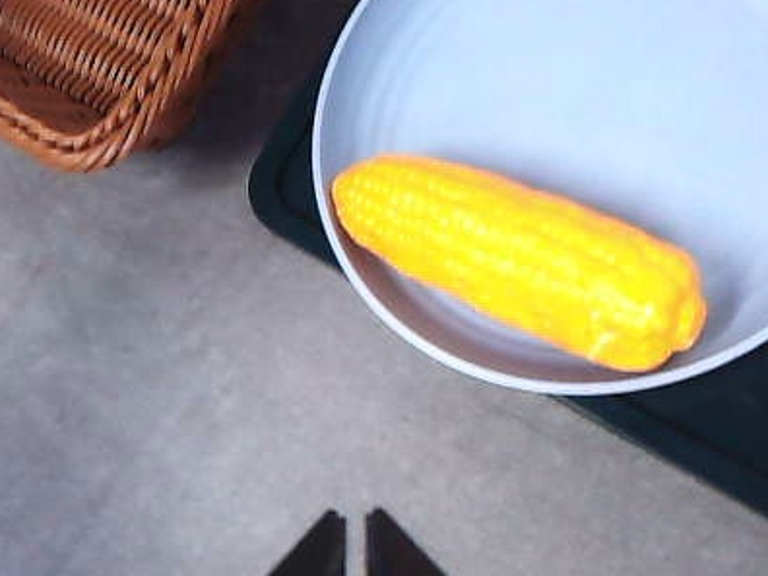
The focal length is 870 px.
* **the corn at (561, 270) width (real):** 0.045 meters
* **the corn at (561, 270) span:** 0.135 meters
